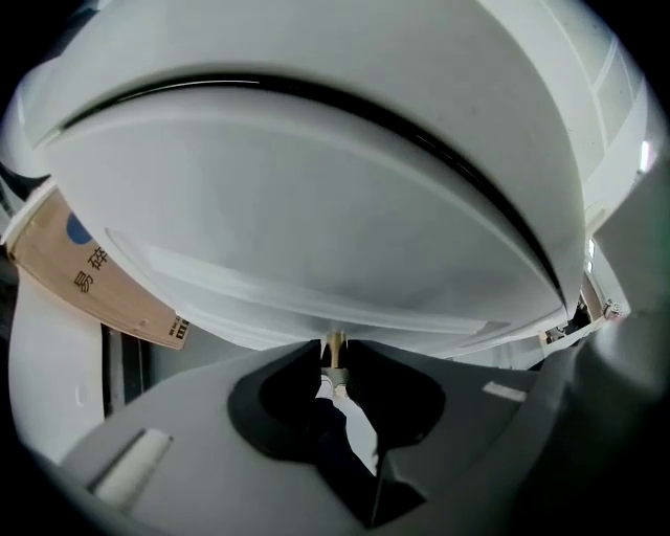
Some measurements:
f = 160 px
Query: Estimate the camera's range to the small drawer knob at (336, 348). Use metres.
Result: about 0.092 metres
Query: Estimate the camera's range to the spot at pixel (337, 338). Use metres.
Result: about 0.095 metres
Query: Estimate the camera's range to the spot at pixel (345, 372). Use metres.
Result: about 0.092 metres
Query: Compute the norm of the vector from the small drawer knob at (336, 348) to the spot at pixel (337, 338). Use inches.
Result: about 0.2 inches
